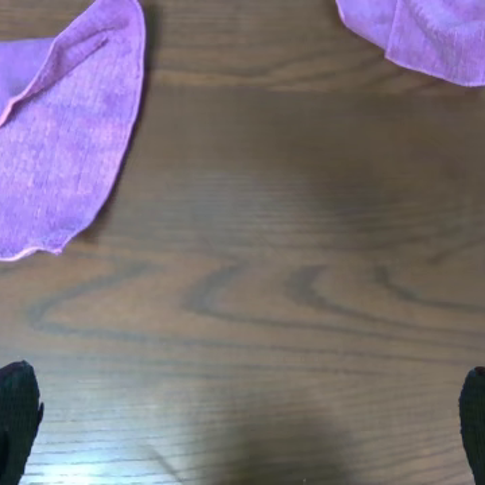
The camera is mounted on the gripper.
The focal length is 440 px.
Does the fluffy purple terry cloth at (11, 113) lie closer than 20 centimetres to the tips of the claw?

No.

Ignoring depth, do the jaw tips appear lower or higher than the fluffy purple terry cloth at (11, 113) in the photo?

Lower.

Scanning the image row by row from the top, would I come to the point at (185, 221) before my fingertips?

Yes.

